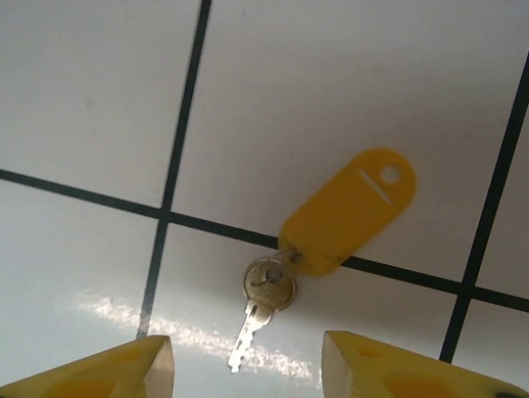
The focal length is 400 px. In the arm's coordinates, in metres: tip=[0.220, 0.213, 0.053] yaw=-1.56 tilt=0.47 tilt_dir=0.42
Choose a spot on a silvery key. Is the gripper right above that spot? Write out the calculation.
Silvery key: at (263, 300)
Spot straight below the gripper: (270, 306)
Offset right in the picture ≈ -0.002 m
Offset up in the picture ≈ 0.002 m
Picture right, in the arm's axes = (cos(yaw), sin(yaw)) = (cos(-1.56), sin(-1.56)) = (0.011, -1.000)
Picture up, in the arm's axes = (-sin(yaw), cos(yaw)) = (1.000, 0.011)
Move = offset right * picture right + offset up * picture up = -0.002 * (0.011, -1.000) + 0.002 * (1.000, 0.011) = (0.002, 0.002) m
Goal = tip + move = (0.220, 0.213) + (0.002, 0.002) = (0.222, 0.215) m
Distance to move = sqrt(0.002^2 + 0.002^2) = 0.003 m
Lined up (within 0.02 m)? 0.003 < 0.02, so yes
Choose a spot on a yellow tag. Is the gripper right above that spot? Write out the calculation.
Yellow tag: at (349, 212)
Spot straight below the gripper: (270, 306)
Offset right in the picture ≈ 0.026 m
Offset up in the picture ≈ 0.032 m
Picture right, in the arm's axes = (cos(yaw), sin(yaw)) = (cos(-1.56), sin(-1.56)) = (0.011, -1.000)
Picture up, in the arm's axes = (-sin(yaw), cos(yaw)) = (1.000, 0.011)
Move = offset right * picture right + offset up * picture up = 0.026 * (0.011, -1.000) + 0.032 * (1.000, 0.011) = (0.032, -0.026) m
Goal = tip + move = (0.220, 0.213) + (0.032, -0.026) = (0.252, 0.187) m
Distance to move = sqrt(0.032^2 + (-0.026)^2) = 0.041 m
Lined up (within 0.02 m)? 0.041 >= 0.02, so no
